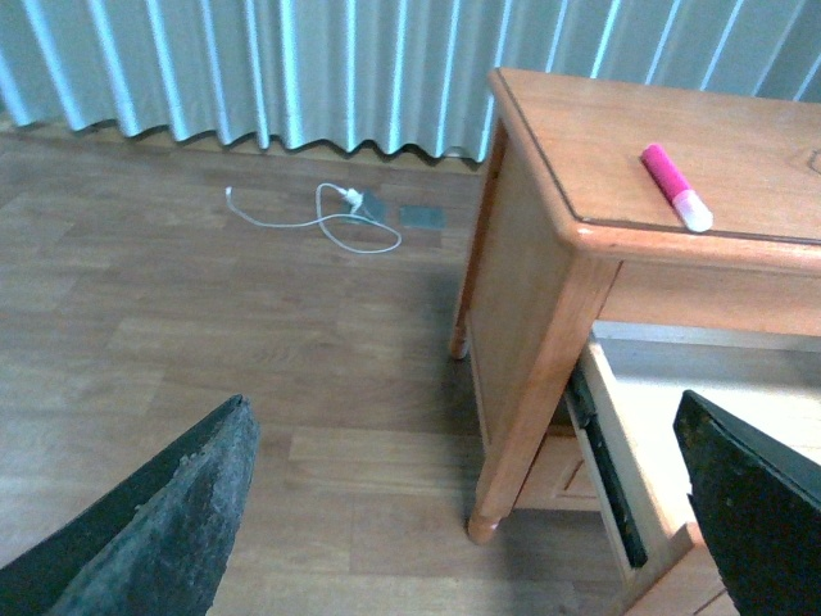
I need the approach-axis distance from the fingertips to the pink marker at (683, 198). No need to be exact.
Approx. 29 cm.
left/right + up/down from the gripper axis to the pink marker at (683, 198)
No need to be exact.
19 cm right and 4 cm down.
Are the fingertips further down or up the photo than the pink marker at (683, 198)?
Down.
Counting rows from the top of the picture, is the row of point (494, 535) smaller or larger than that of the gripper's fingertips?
Larger.
